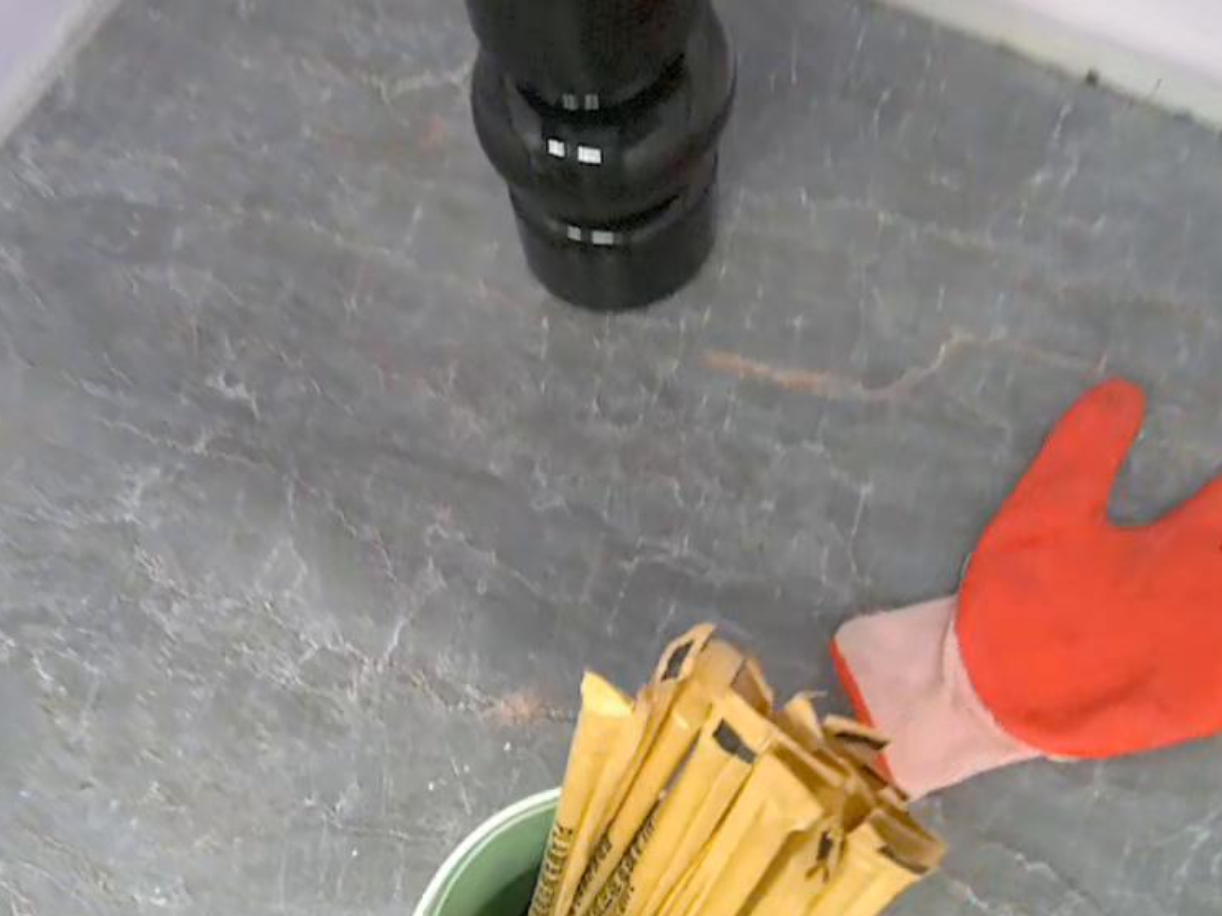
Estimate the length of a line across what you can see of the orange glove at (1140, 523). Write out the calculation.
Real size ≈ 13.4 cm
Edges: (1105, 383), (1194, 737)
Size in pixels = √((1194 - 1105)² + (737 - 383)²) = 365 px
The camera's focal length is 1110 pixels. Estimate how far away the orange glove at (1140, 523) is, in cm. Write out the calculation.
Distance = focal length · real size / size in pixels = 1110 · 13.4 / 365 = 40.8 cm
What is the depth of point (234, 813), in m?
0.462
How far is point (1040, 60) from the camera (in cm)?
50.3
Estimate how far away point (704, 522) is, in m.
0.463
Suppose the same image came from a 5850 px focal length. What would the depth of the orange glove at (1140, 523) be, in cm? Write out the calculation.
Distance = focal length · real size / size in pixels = 5850 · 13.4 / 365 = 214.8 cm
